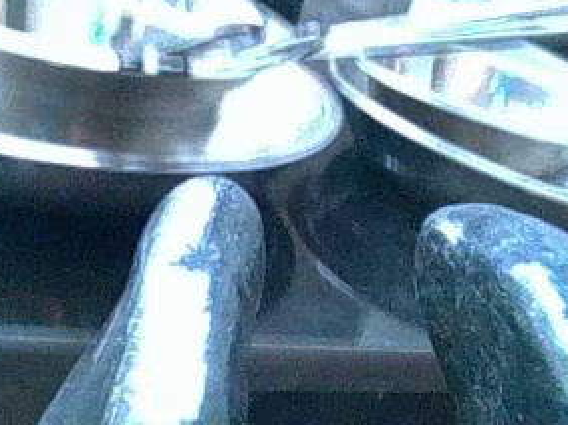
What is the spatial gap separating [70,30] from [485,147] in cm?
16.0

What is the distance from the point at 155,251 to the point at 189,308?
12 millimetres

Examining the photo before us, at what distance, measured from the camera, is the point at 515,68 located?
0.373 meters

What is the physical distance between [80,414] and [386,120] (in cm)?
23.6

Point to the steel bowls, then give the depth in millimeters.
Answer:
(66, 56), 198 millimeters

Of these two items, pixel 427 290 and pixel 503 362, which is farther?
pixel 427 290

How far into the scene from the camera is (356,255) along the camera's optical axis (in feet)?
0.846

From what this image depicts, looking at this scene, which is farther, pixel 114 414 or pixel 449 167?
pixel 449 167

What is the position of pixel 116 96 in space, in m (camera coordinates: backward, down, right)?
(-0.206, -0.031, -0.044)

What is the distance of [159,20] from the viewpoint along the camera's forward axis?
297mm

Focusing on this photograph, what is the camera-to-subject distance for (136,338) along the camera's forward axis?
0.210 feet

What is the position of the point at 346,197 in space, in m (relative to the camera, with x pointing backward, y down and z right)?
(-0.298, -0.006, 0.023)

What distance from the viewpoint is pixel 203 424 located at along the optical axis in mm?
58

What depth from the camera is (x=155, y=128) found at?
0.713 feet

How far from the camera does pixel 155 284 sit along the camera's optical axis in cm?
7.1

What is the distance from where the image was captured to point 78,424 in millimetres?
59

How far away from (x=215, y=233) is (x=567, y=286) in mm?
33

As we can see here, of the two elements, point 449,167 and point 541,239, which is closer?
point 541,239
